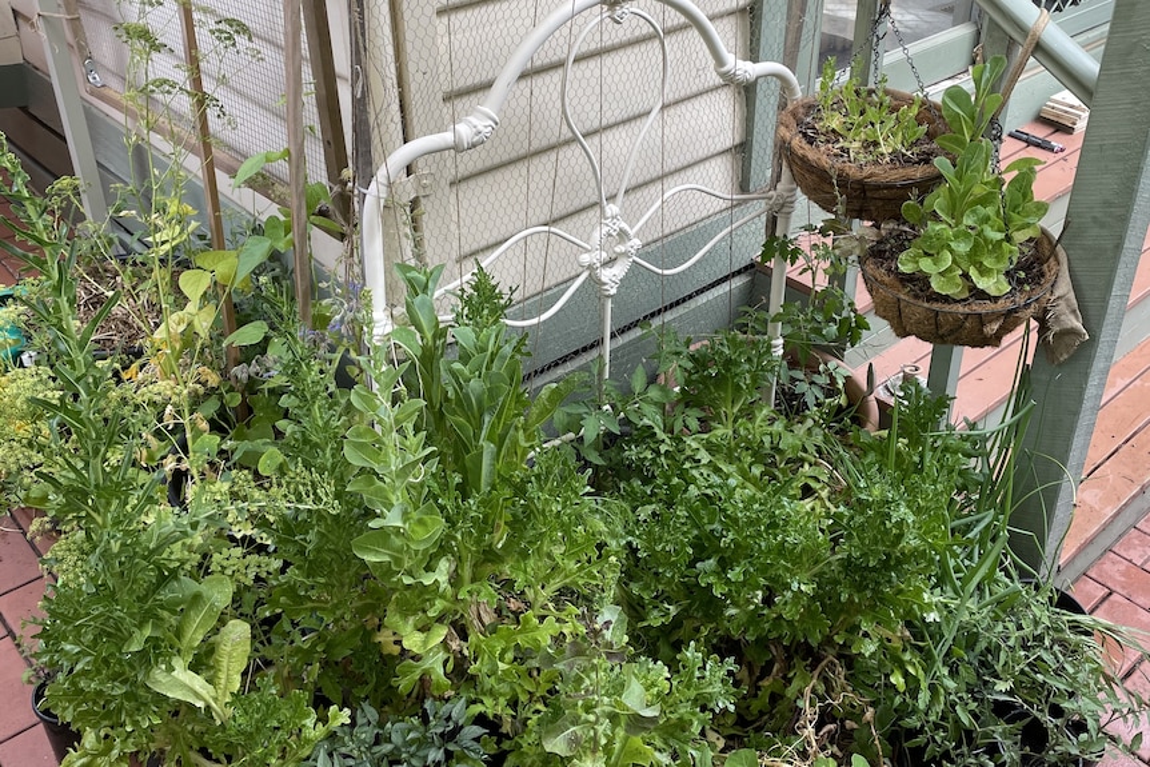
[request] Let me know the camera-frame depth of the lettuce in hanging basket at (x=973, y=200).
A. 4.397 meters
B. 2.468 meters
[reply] B.
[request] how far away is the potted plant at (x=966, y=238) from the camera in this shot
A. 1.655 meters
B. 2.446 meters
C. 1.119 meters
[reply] B.
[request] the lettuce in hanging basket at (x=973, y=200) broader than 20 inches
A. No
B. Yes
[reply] A.
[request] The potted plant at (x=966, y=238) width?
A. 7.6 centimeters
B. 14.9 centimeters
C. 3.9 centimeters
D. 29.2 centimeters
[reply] D.
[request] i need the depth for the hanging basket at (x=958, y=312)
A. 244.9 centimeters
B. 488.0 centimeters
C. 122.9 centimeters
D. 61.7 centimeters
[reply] A.
